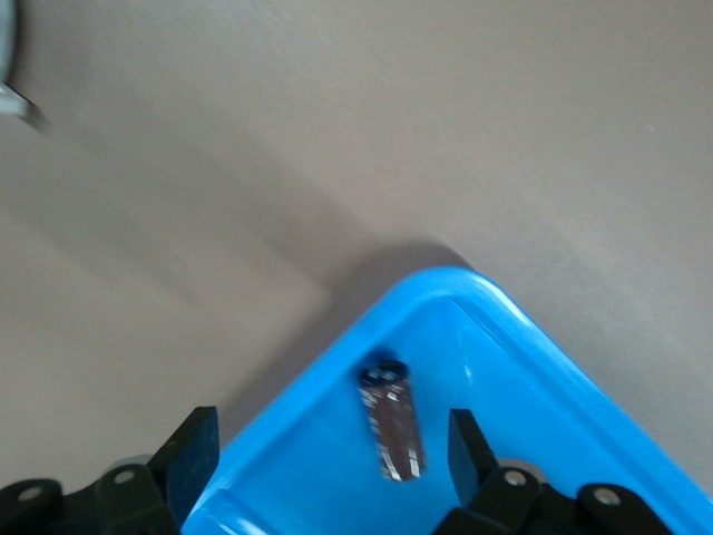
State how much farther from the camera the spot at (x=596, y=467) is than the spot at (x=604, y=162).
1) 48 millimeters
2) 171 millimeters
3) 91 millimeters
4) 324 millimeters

1

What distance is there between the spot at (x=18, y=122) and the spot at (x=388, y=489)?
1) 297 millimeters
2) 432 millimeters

1

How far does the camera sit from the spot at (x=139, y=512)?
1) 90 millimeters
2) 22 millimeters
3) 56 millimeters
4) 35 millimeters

1

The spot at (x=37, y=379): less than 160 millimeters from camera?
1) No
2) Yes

1

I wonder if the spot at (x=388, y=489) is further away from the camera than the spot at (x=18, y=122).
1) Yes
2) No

1

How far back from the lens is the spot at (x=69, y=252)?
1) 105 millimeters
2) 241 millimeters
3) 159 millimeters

2

